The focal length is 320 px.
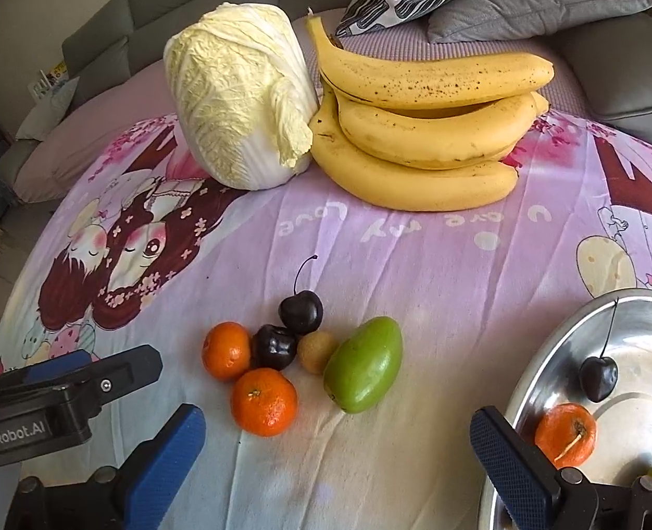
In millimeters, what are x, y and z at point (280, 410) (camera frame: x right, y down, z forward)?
(-25, 79, 161)

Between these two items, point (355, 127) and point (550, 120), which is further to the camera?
point (550, 120)

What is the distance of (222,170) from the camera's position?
25.6 cm

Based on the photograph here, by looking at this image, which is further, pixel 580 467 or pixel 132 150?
pixel 132 150

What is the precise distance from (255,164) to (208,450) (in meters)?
0.211

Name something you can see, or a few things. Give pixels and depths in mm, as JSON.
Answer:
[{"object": "cherry", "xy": [599, 379], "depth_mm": 125}, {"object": "tangerine", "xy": [566, 435], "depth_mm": 108}, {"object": "napa cabbage", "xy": [241, 96], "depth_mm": 184}, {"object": "small brown fruit", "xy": [317, 353], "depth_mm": 180}, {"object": "green mango", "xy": [364, 364], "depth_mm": 158}, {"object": "cartoon-print cloth", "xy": [381, 493], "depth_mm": 140}]

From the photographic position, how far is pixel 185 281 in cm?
25.7

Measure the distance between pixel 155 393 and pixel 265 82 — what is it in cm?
23.6

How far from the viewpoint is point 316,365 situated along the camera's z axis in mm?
180

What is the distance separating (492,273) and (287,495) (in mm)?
191

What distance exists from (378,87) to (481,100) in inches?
3.04

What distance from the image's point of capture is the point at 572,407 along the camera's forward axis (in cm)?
11.8

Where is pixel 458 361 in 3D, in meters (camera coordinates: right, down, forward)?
(0.078, 0.055, 0.171)

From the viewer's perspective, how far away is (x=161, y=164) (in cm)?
37.7

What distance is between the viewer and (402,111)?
0.216 metres

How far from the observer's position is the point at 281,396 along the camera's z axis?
164 millimetres

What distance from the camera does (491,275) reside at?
192 millimetres

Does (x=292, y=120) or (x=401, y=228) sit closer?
(x=292, y=120)
